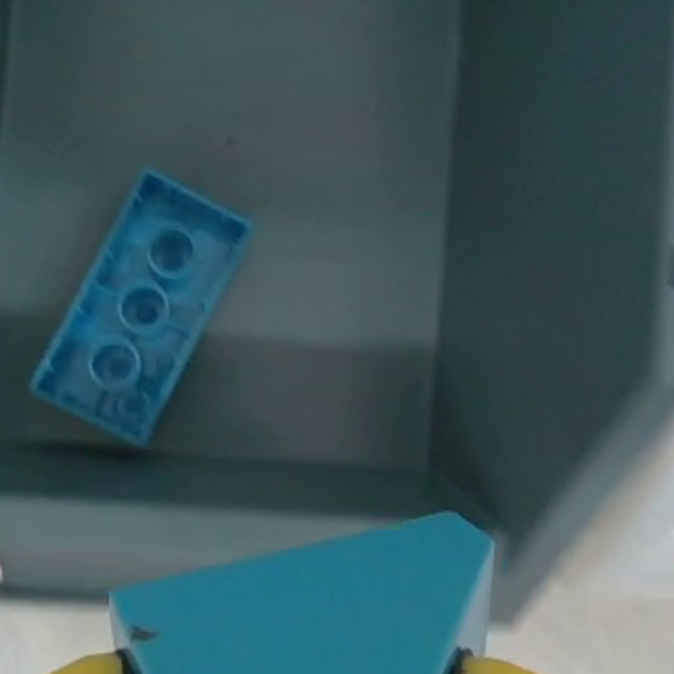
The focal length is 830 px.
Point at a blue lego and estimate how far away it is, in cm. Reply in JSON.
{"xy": [118, 354], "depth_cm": 20.7}
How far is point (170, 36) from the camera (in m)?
0.231
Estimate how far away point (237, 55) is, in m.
0.234
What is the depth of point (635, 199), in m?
0.139
